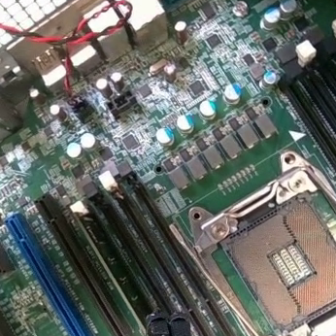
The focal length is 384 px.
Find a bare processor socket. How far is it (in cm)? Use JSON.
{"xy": [295, 265], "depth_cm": 19.8}
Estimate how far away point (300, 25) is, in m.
0.199
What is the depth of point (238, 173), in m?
0.202
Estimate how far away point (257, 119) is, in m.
0.195
